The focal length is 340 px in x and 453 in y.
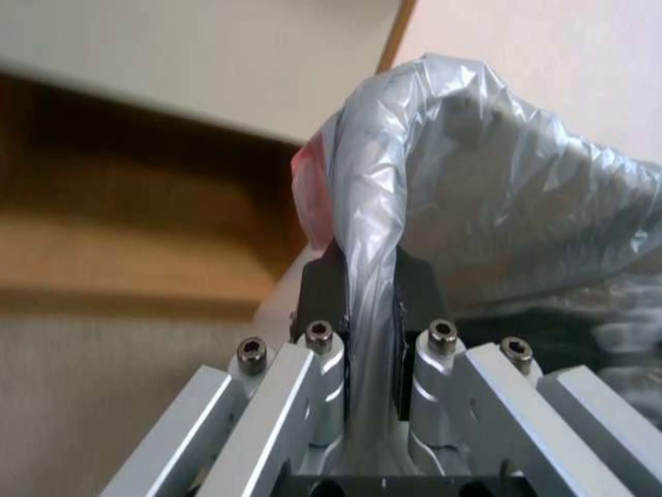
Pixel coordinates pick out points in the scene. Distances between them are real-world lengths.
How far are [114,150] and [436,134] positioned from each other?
55.3 cm

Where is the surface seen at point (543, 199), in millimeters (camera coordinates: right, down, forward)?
(110, -21, 173)

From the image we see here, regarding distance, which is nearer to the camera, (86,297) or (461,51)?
(86,297)

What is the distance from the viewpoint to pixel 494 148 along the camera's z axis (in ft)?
0.501

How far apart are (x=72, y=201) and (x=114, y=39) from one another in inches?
11.12

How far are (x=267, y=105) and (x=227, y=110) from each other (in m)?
0.036

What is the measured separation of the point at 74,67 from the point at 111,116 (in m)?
0.356

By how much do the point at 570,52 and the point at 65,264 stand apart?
3.438 feet

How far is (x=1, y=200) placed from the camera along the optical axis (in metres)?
0.408

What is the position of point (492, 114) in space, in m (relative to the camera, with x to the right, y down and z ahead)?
(0.068, -0.044, 0.142)

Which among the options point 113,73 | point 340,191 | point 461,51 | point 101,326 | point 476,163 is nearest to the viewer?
point 340,191

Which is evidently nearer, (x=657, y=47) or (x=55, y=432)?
(x=55, y=432)

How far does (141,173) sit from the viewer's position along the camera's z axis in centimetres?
52.5

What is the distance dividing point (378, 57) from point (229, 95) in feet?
0.457

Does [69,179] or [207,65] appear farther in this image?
[69,179]

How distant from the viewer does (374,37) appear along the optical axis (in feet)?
0.979

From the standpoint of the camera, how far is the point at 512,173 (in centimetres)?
16.3

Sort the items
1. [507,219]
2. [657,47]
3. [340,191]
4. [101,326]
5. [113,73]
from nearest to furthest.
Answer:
[340,191] → [507,219] → [113,73] → [101,326] → [657,47]

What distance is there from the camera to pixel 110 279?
418 mm

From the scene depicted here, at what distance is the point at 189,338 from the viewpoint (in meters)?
0.489

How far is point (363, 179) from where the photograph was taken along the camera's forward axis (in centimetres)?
11.6

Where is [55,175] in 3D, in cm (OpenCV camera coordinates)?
(-38.3, -8.0, 46.2)

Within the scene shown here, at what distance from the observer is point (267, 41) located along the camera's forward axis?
0.280 meters
